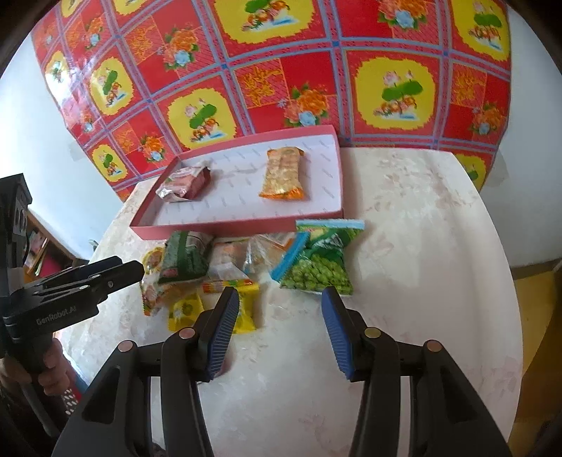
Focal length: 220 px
> How far away does pixel (152,332) sit from the point where this was shot, in centimeters?
18.1 cm
> How much distance lies between pixel (246,200) and pixel (332,389), point to point, in centimeters?
22.2 cm
> Find the distance between pixel (249,347) and the camera. (Unit: centimeters)
15.8 cm
> Where along the depth axis is pixel (282,228), counting from the camera, in centimeters?
20.3 cm
> How do pixel (322,410) and pixel (337,109) compare, which is closer to the camera?
pixel (322,410)
> Pixel (332,389) or pixel (246,200): which one is farther away from the camera?
pixel (246,200)
> Please give distance of pixel (337,109) from pixel (249,347). (Unit: centimeters)
29.9 cm
